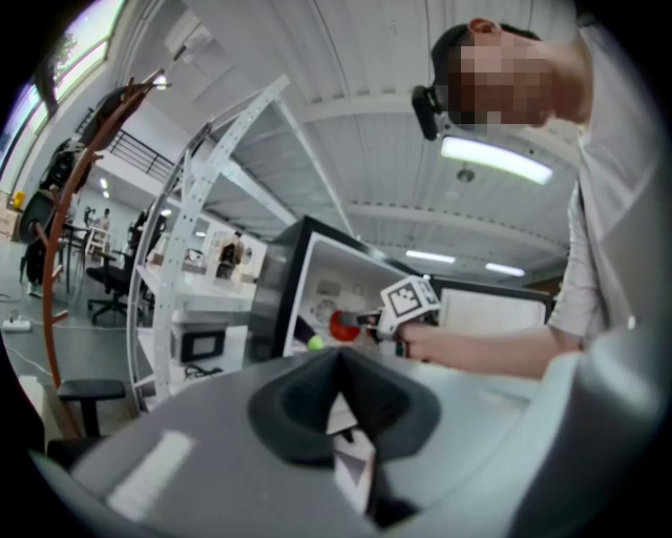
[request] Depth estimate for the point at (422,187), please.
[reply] Around 202.7 cm.
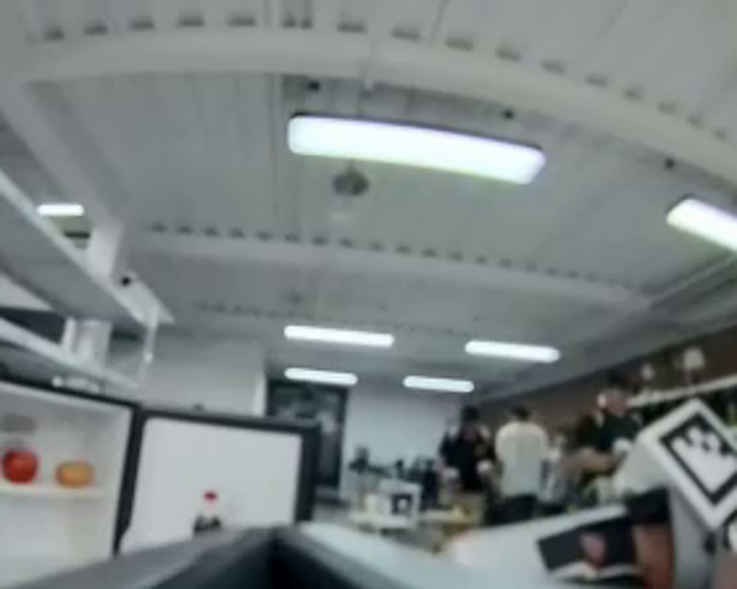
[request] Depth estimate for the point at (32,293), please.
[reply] Around 176.1 cm.
